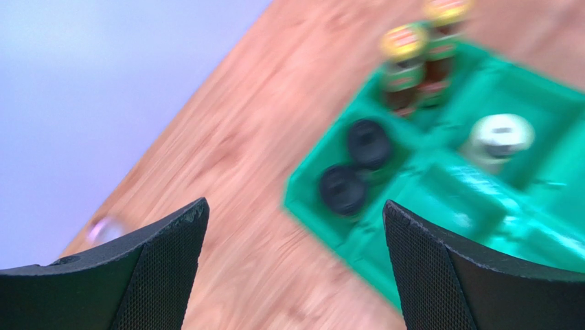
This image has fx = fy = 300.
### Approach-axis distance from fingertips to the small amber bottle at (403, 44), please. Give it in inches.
7.7

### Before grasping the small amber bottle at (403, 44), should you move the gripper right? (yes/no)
yes

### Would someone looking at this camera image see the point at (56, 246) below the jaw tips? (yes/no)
yes

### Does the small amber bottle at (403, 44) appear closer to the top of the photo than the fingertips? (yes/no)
yes

